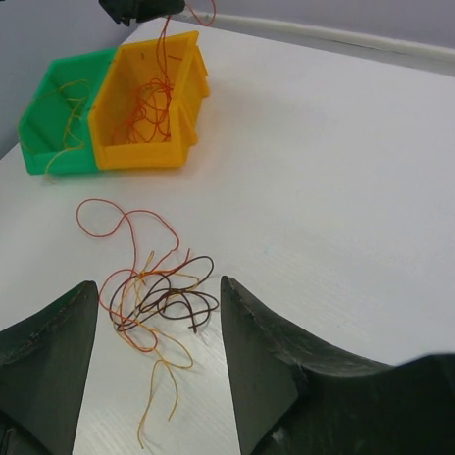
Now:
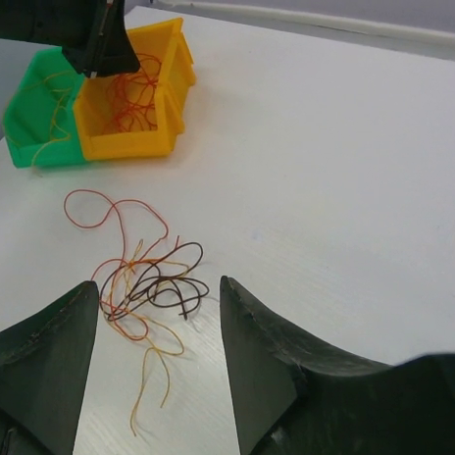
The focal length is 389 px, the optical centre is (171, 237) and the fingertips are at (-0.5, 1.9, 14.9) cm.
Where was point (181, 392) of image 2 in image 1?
[189, 406]
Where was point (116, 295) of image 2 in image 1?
[126, 306]
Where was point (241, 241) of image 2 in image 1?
[252, 255]
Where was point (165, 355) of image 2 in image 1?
[173, 368]
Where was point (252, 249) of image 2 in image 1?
[263, 264]
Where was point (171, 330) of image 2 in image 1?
[180, 343]
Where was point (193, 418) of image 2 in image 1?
[200, 432]
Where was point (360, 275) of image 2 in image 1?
[371, 292]
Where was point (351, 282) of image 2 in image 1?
[362, 300]
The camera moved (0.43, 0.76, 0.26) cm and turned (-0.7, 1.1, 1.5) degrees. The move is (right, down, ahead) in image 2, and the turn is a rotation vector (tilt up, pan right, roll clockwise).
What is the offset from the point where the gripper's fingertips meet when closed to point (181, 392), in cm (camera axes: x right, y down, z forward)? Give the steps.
Same point in image 1: (189, 406)
Lens distortion: small
Corrected for the turn = (189, 406) rotated by (0.7, -1.1, -1.5) degrees = (186, 400)
Disparity in y = 400 − 392 = 8 px, too small to triangulate
Estimated depth ≈ 33.4 cm
Right of the camera = (x − centre x) × depth ÷ focal length = (181 − 171) × 33.4 ÷ 389 = 0.9 cm
Down from the camera = (y − centre y) × depth ÷ focal length = (392 − 237) × 33.4 ÷ 389 = 13.3 cm
From the fingertips = (right, down, depth) − fingertips = (0.9, 13.3, 33.4) − (-0.5, 1.9, 14.9) = (1.4, 11.4, 18.5) cm
Would the fingertips close on that exact spot? no
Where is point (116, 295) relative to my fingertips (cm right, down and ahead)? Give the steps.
Same point in image 1: (126, 306)
Lens distortion: small
Corrected for the turn = (126, 306) rotated by (0.7, -1.1, -1.5) degrees = (120, 303)
Disparity in y = 303 − 295 = 8 px, too small to triangulate
Estimated depth ≈ 40.8 cm
Right of the camera = (x − centre x) × depth ÷ focal length = (116 − 171) × 40.8 ÷ 389 = -5.8 cm
Down from the camera = (y − centre y) × depth ÷ focal length = (295 − 237) × 40.8 ÷ 389 = 6.1 cm
From the fingertips = (right, down, depth) − fingertips = (-5.8, 6.1, 40.8) − (-0.5, 1.9, 14.9) = (-5.3, 4.2, 25.9) cm
Would the fingertips close on that exact spot? no
